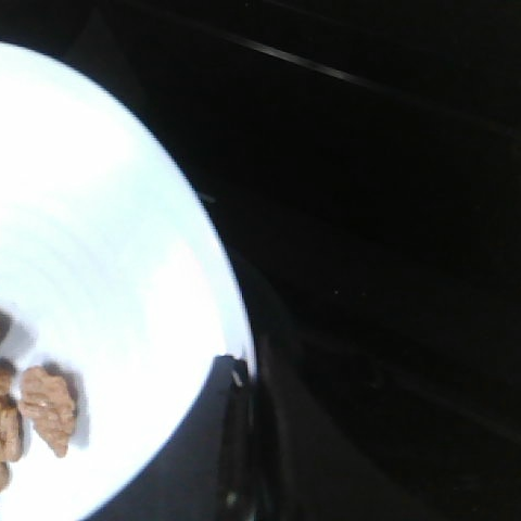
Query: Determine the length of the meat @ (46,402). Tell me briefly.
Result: Somewhere around 2.3 centimetres.
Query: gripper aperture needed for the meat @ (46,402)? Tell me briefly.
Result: Somewhere near 1.3 centimetres.
